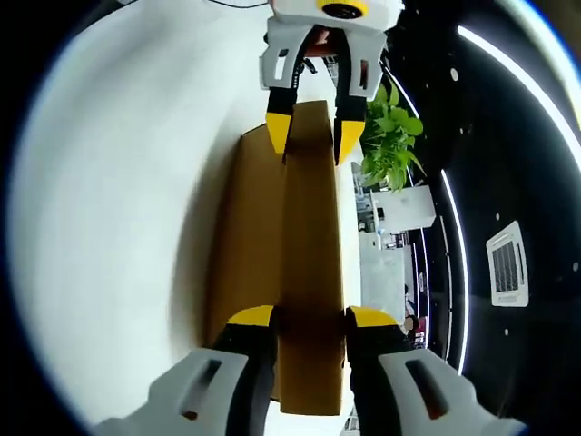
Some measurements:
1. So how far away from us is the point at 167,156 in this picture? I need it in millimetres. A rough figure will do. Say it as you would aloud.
One hundred thirty-nine millimetres
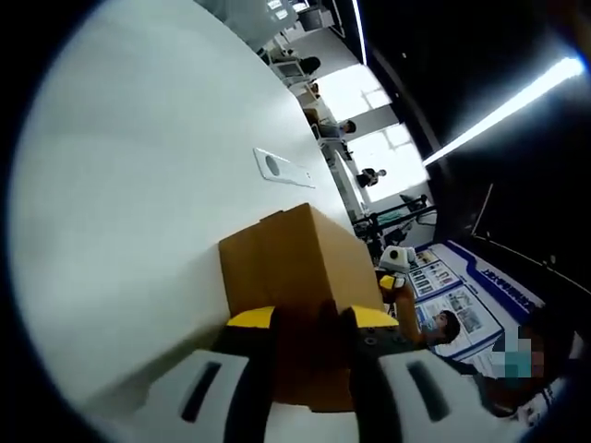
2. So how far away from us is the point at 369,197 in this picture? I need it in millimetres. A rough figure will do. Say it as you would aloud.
Five thousand ninety-one millimetres
